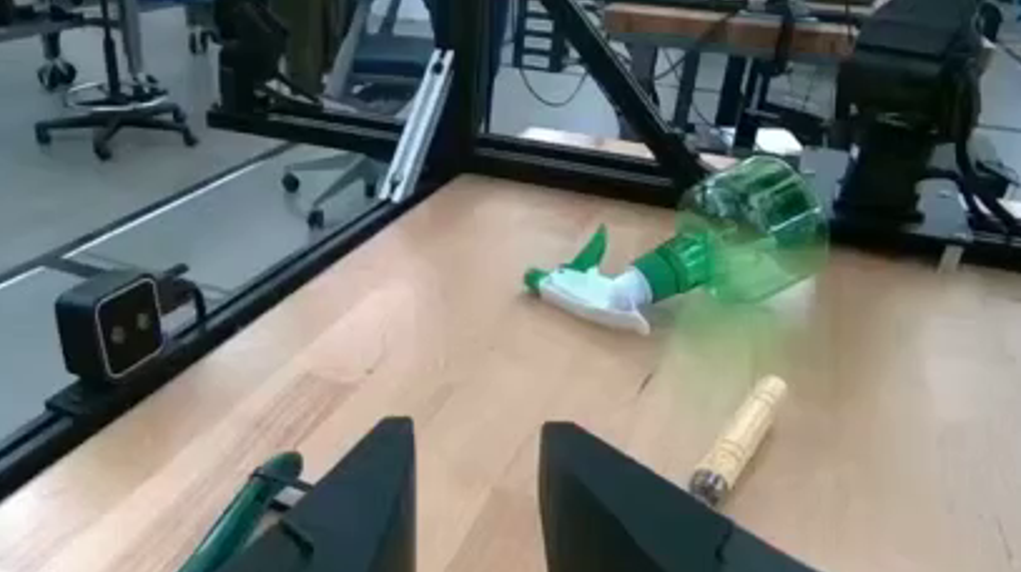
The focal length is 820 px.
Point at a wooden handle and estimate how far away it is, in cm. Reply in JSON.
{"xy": [718, 472], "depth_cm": 36.3}
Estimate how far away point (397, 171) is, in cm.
69.6
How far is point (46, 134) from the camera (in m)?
3.536
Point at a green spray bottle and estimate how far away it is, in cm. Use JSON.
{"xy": [746, 249], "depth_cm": 50.1}
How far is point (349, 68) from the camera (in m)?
2.498
